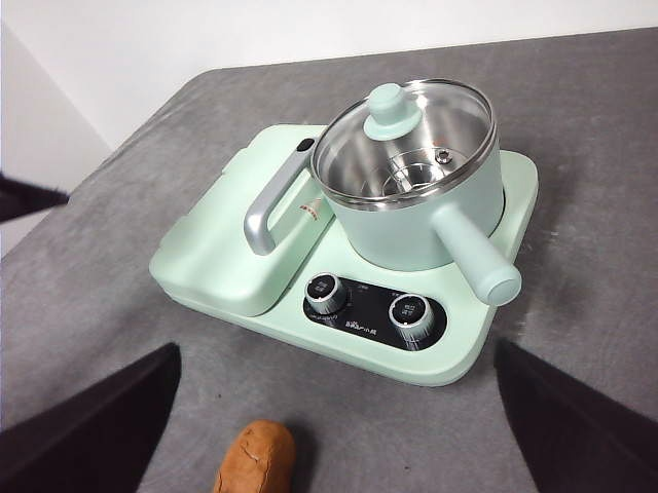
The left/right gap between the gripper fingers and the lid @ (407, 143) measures 0.056 m to the right.
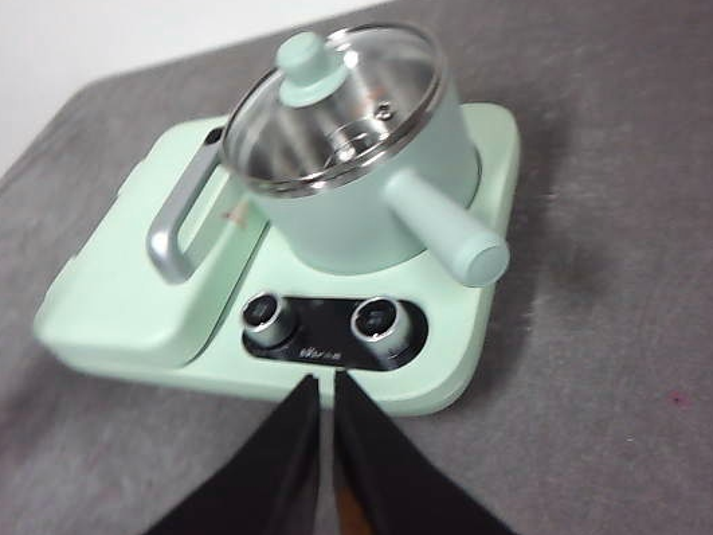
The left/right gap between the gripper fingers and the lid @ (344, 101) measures 0.012 m to the right.
